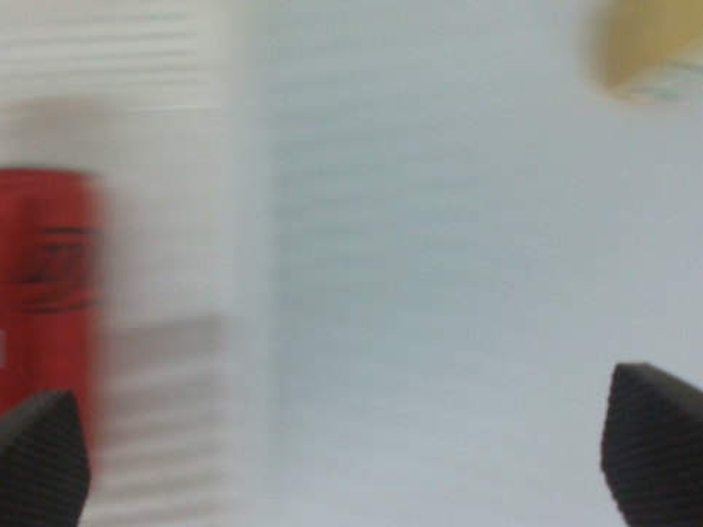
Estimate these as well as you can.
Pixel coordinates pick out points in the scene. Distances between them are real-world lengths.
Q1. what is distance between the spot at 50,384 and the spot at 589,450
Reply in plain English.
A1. Around 0.269 meters.

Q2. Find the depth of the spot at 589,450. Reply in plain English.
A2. The spot at 589,450 sits about 0.359 meters away.

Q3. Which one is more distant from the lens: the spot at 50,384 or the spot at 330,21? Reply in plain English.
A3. The spot at 330,21 is further.

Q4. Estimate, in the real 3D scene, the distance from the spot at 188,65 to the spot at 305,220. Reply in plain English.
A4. Around 0.096 meters, point to point.

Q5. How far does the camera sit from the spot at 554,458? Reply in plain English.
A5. It's about 0.357 meters away.

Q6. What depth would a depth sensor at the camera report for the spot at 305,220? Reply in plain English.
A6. 0.348 meters.

